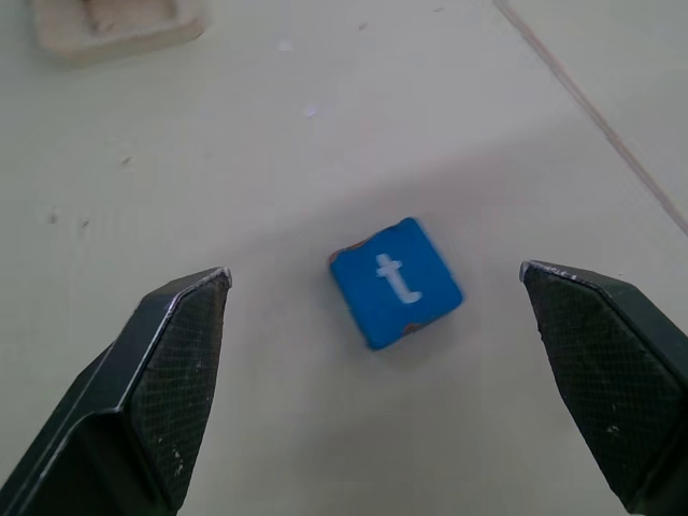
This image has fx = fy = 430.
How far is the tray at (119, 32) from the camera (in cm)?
17.3
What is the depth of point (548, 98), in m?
0.17
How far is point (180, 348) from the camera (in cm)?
7.1
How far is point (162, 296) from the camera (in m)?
0.07
